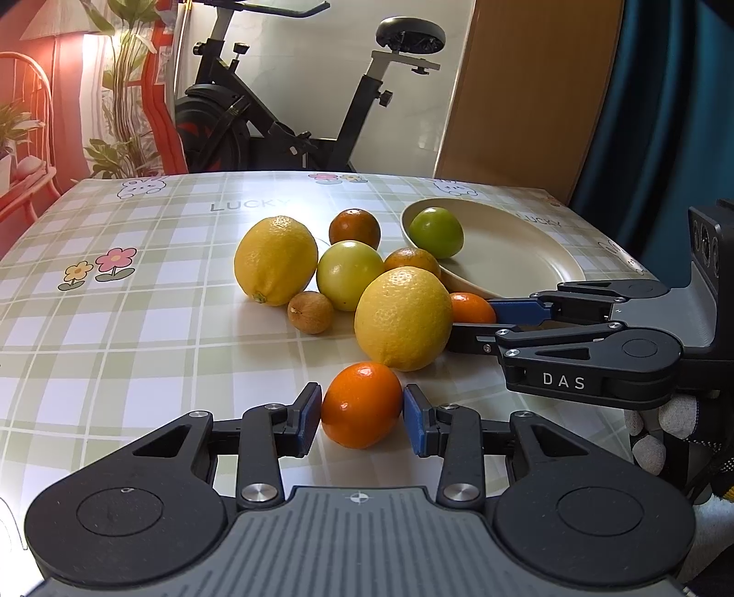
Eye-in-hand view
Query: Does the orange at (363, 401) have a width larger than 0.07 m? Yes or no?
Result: no
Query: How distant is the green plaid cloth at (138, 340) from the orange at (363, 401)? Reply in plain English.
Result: The distance from the orange at (363, 401) to the green plaid cloth at (138, 340) is 0.153 m.
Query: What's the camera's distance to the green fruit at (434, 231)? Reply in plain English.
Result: The distance from the camera to the green fruit at (434, 231) is 0.283 m.
